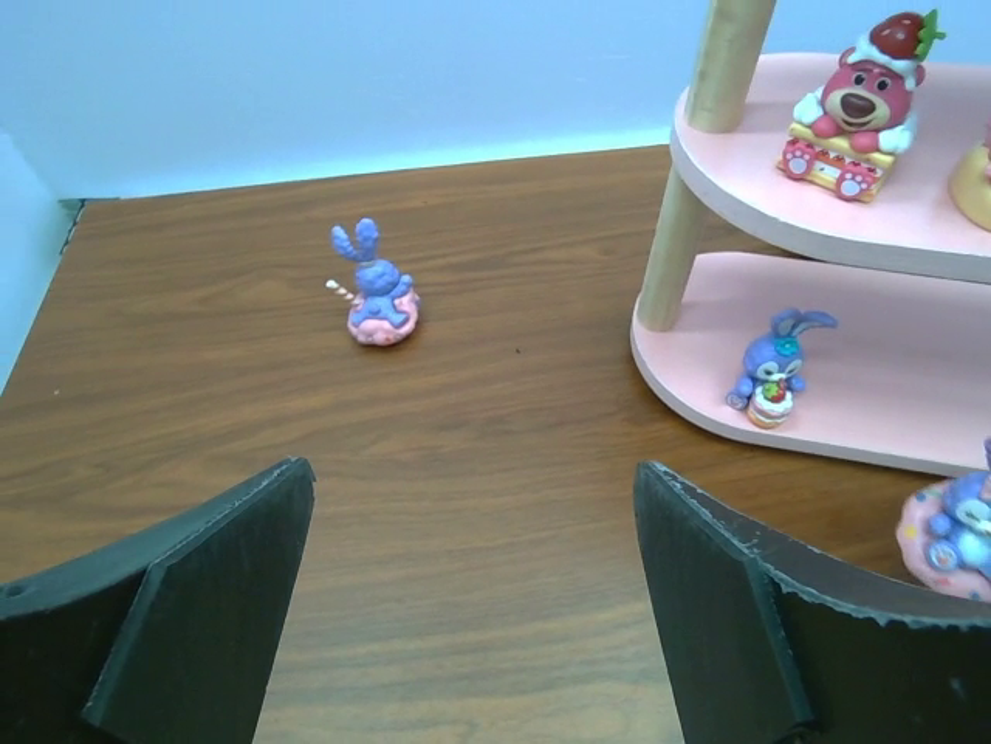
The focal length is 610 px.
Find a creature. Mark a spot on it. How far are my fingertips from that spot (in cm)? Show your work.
Where the fingertips would meet: pixel (472, 476), depth ≈ 14.8 cm
Creature: pixel (962, 527), depth ≈ 29.7 cm
Forward = object depth − fingertip depth = 29.7 − 14.8 = 14.9 cm
Right of the fingertips ≈ 23.6 cm
Down from the fingertips ≈ 5.1 cm
Distance = √(forward² + right² + down²) = √(14.9² + 23.6² + 5.1²) = 28.4 cm
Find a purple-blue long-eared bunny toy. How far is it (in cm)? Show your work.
Location: (776, 355)
Edges: (749, 344), (797, 369)
Span in pixels = √((797 − 749)² + (369 − 344)²) = 54 px
True span ≈ 3.4 cm
Depth = focal length × true span / span in pixels = 610 × 3.4 / 54 = 38.4 cm
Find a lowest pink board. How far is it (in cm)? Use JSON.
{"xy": [895, 396], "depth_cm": 41.6}
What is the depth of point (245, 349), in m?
0.489
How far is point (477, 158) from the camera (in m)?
0.656
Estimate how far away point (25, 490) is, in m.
0.416
